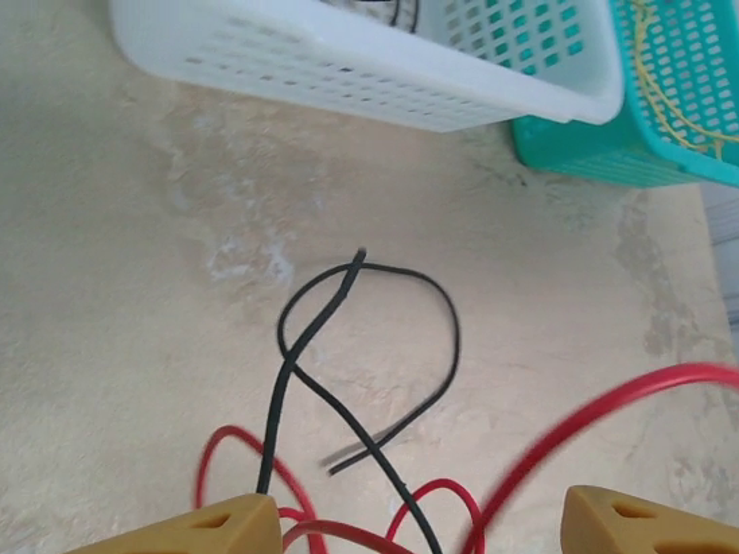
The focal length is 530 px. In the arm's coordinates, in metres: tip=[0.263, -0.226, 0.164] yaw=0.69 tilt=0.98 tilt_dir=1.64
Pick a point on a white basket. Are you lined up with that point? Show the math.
White basket: at (380, 61)
Where the gripper would land if lowered vertically: (163, 490)
Offset right in the picture ~ 0.018 m
Offset up in the picture ~ 0.136 m
Picture right, in the arm's axes = (cos(yaw), sin(yaw)) = (cos(0.69), sin(0.69)) = (0.771, 0.637)
Picture up, in the arm's axes = (-sin(yaw), cos(yaw)) = (-0.637, 0.771)
Move = offset right * picture right + offset up * picture up = 0.018 * (0.771, 0.637) + 0.136 * (-0.637, 0.771) = (-0.073, 0.116) m
Goal = tip + move = (0.263, -0.226) + (-0.073, 0.116) = (0.190, -0.110) m
Distance to move = sqrt((-0.073)**2 + 0.116**2) = 0.137 m
Lined up (within 0.02 m)? 0.137 >= 0.02, so no
